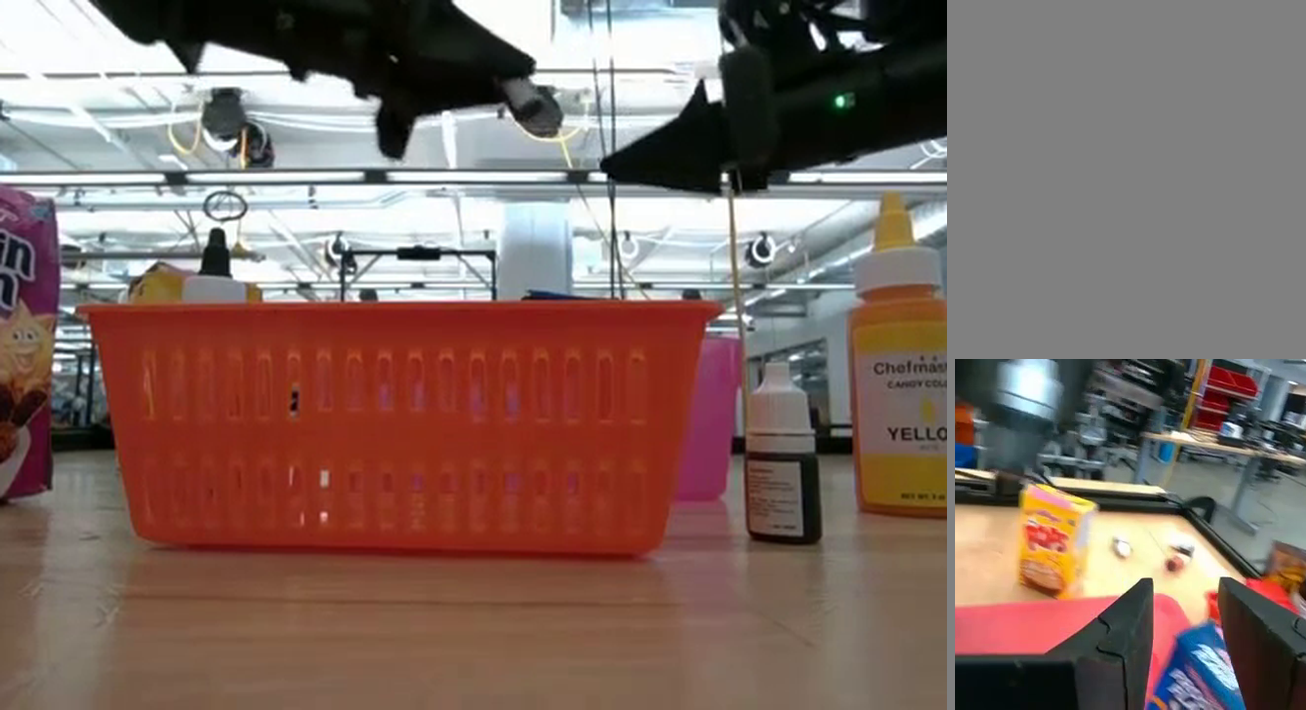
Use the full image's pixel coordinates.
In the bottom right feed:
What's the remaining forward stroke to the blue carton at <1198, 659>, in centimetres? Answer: about 5 centimetres
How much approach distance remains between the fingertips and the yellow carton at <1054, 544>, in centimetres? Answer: about 23 centimetres
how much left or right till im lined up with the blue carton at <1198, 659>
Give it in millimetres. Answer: right by 14 millimetres
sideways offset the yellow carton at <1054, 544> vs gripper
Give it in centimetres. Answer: left by 12 centimetres
